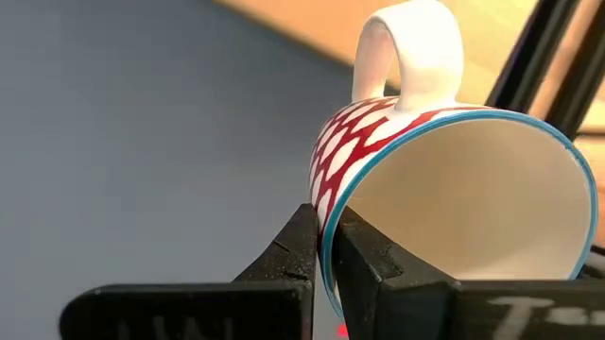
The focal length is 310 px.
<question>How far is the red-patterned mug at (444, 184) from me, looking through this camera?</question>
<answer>11.3 centimeters</answer>
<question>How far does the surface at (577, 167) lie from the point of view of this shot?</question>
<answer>9.2 centimeters</answer>
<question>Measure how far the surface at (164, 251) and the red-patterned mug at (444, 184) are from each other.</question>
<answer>26.4 centimeters</answer>
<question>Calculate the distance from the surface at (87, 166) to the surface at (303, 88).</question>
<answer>20.7 centimeters</answer>
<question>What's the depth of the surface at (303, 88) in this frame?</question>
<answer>28.2 centimeters</answer>
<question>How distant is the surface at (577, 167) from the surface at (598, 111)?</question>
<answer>30.8 centimeters</answer>
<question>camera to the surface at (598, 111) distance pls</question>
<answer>30.5 centimeters</answer>
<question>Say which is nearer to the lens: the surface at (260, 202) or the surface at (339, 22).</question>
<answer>The surface at (339, 22)</answer>
